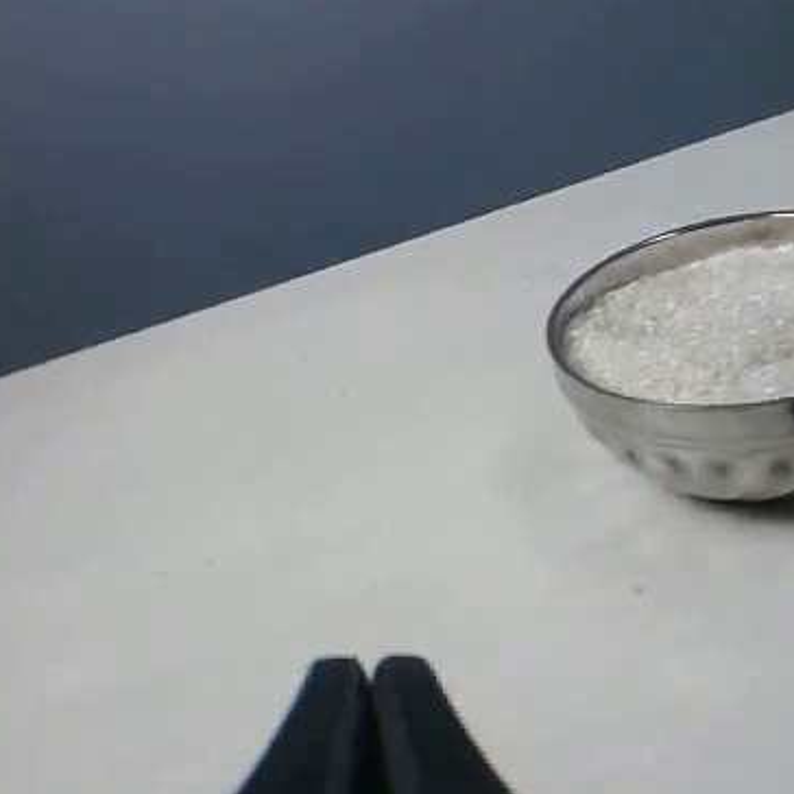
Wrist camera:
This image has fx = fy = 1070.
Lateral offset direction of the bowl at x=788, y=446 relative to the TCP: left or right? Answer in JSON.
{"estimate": "right"}
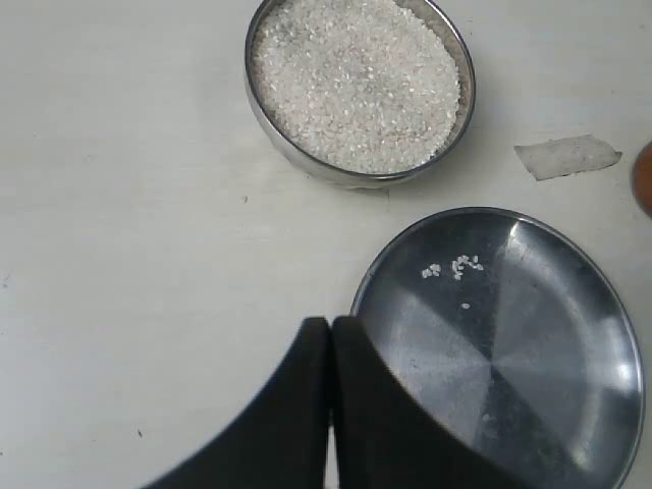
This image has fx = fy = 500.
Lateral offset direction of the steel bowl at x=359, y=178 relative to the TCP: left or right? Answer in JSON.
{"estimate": "right"}
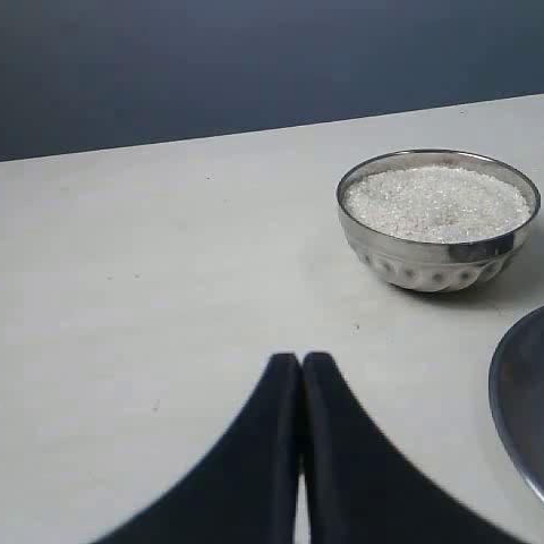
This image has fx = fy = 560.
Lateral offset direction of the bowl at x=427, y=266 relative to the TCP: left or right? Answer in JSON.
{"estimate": "right"}
